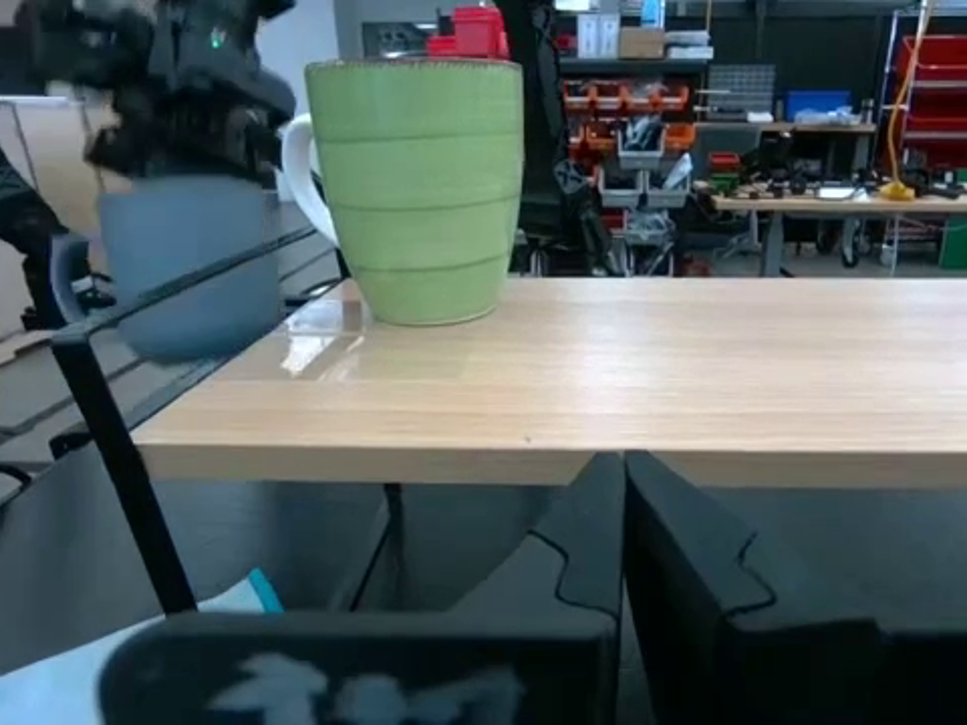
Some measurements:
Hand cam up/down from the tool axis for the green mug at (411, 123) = up
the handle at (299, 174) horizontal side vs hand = left
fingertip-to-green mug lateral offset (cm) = 6.4 to the left
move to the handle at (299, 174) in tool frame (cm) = 13.3 to the left / 3.2 up / 22.8 forward
